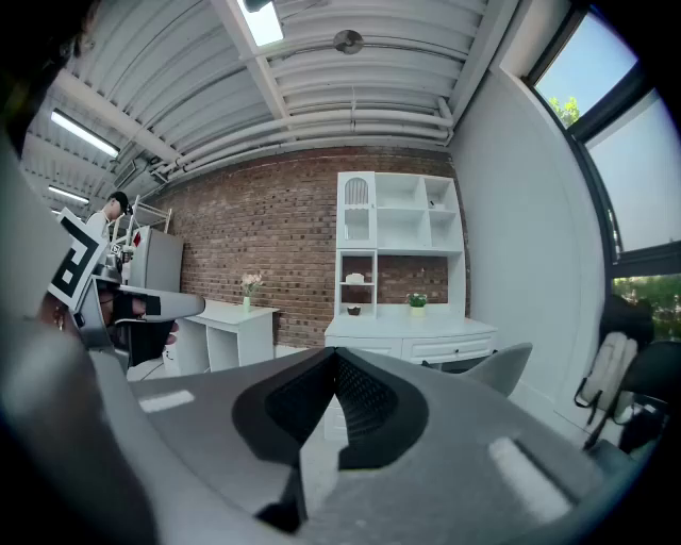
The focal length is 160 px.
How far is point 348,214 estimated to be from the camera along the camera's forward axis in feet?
3.865

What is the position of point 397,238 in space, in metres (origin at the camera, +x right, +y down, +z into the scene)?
(0.518, -0.268, 1.342)

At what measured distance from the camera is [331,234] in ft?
4.845

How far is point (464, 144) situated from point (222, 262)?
112.01 inches

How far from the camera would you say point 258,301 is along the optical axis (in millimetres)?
1499

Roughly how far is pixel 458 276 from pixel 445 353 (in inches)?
27.61

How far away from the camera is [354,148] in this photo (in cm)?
153.3

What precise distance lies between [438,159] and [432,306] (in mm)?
1604

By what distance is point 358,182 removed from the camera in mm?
1174

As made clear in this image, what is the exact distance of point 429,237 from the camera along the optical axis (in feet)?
3.558

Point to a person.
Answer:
(106,218)

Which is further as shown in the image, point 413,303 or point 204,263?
point 204,263

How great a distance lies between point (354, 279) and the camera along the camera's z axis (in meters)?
1.123

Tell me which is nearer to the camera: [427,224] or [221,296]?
[427,224]

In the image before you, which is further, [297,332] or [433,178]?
[297,332]

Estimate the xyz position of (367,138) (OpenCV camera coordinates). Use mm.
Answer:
(310, -1366, 1395)

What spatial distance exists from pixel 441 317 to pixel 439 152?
1.801m

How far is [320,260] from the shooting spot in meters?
1.469
